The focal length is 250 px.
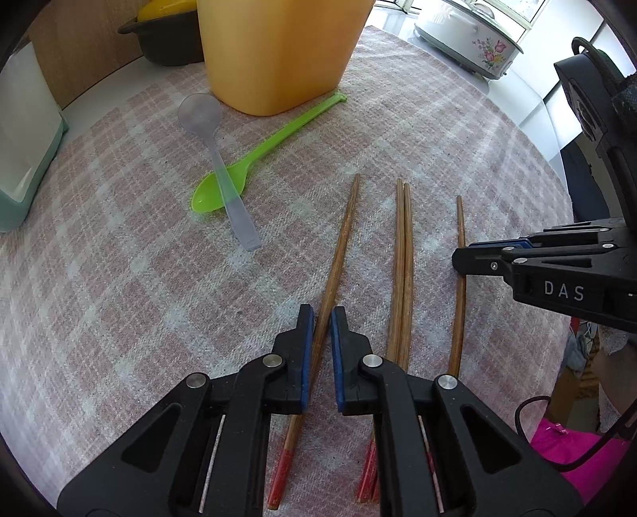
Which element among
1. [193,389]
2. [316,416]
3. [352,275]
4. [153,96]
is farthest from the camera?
[153,96]

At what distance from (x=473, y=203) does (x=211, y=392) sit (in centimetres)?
23.2

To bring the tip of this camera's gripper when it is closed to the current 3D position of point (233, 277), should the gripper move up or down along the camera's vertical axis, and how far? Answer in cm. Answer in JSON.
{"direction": "up", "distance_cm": 2.1}

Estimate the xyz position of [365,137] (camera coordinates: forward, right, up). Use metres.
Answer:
(0.186, 0.038, 0.095)

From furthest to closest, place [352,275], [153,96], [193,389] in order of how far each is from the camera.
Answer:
[153,96] > [352,275] > [193,389]

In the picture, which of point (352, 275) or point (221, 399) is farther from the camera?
point (352, 275)

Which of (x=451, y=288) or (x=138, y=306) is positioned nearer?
(x=138, y=306)

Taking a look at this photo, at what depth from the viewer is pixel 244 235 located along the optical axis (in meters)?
0.13

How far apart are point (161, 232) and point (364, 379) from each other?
0.441ft

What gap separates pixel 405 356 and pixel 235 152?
0.17m

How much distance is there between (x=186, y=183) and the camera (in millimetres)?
141

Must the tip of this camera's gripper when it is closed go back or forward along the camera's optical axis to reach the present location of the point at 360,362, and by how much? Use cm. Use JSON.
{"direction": "back", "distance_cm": 5.3}

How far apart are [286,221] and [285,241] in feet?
0.04

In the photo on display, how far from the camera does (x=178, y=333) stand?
0.11 m

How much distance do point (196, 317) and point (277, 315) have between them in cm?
4.4

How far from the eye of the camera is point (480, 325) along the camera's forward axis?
0.15 meters

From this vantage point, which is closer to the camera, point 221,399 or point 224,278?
point 221,399

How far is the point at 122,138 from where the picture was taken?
0.14m

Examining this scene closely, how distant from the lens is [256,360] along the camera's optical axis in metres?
0.08

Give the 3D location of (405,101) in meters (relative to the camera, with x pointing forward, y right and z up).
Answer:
(0.227, 0.097, 0.170)

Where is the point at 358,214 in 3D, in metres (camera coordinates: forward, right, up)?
(0.156, 0.025, 0.024)

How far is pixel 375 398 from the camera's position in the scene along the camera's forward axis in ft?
0.21

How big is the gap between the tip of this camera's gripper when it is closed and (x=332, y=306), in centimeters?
0.9

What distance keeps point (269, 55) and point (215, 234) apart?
121mm

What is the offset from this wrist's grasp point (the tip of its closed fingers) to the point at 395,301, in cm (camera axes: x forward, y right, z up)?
(0.7, 4.5, 0.6)

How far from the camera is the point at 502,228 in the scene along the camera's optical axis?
18.6cm

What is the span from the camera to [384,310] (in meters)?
0.14
